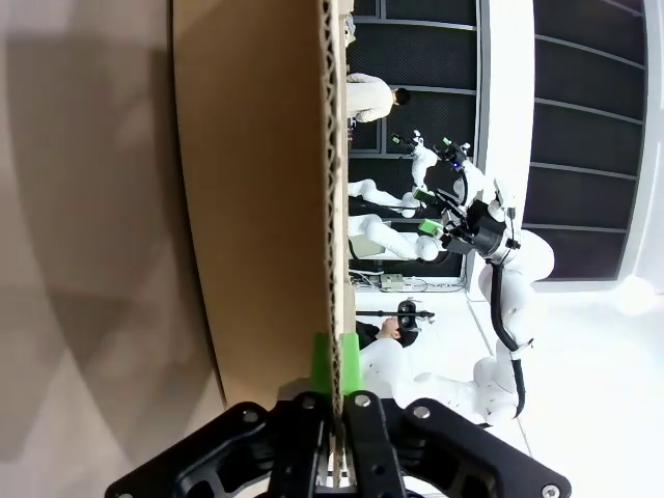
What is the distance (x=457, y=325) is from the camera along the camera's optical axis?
462.8cm

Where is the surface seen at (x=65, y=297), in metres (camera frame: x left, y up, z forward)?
(0.102, -0.016, 0.119)

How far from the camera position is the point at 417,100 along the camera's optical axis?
13.420 ft

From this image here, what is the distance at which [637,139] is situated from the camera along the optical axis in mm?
3858

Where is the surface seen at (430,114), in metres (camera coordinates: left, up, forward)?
(-1.176, 1.660, 4.160)

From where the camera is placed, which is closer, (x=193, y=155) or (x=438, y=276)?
(x=193, y=155)

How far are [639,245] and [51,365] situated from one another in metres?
6.568

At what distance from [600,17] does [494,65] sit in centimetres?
188.2

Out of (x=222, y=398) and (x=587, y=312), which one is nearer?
(x=222, y=398)

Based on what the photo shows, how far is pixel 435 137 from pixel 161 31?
14.815 feet

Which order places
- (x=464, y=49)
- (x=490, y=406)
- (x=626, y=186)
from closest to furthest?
1. (x=490, y=406)
2. (x=464, y=49)
3. (x=626, y=186)

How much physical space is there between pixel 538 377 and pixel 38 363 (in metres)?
4.284

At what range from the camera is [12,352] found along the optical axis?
8.9cm

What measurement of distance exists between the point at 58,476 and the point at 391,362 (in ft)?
3.082

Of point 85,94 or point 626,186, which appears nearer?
point 85,94

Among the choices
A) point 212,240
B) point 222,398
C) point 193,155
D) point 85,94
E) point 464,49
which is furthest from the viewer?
point 464,49

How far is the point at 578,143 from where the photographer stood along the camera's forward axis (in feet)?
13.176

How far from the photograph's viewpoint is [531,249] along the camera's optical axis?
0.714 metres

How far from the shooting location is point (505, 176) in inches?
165.79

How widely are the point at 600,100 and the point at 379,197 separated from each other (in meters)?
3.622

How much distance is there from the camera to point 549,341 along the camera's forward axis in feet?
12.920

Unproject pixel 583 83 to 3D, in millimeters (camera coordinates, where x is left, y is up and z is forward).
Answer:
(-3188, 2158, 3639)

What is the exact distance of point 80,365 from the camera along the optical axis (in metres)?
0.124
